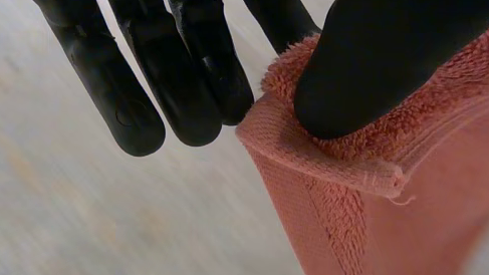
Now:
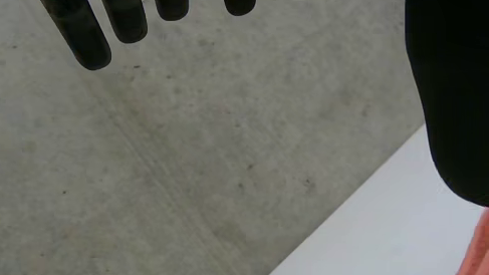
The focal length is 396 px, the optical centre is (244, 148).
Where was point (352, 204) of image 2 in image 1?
out of view
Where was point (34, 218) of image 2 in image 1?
[223, 249]
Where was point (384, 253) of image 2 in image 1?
out of view
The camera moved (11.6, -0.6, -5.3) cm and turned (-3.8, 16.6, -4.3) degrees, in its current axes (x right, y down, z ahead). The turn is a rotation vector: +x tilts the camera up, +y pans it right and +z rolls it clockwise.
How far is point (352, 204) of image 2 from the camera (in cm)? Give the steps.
Match in image 1: out of view, so can't triangulate
Estimated depth ≈ 72.1 cm
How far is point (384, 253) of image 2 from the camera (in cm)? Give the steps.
Match in image 1: out of view, so can't triangulate
Estimated depth ≈ 49.0 cm
